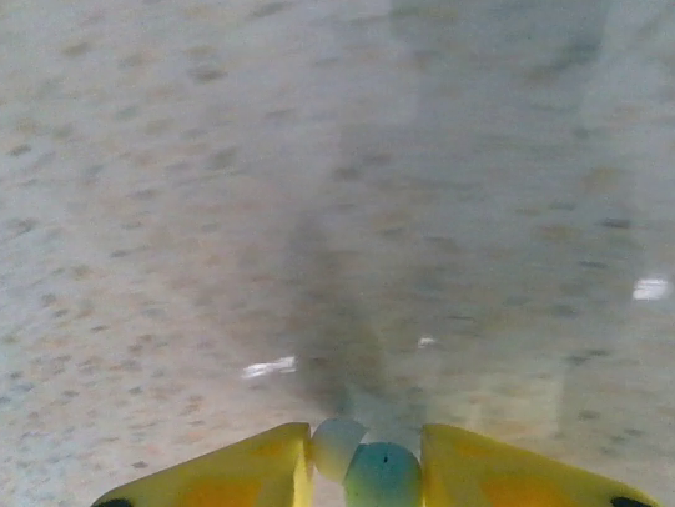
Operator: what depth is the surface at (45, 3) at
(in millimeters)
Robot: 75mm
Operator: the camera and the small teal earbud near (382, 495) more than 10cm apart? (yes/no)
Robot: No
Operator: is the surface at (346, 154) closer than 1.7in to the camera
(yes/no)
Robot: No
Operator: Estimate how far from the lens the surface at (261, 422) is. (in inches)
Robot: 4.0in
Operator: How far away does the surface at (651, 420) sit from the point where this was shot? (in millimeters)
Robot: 79mm
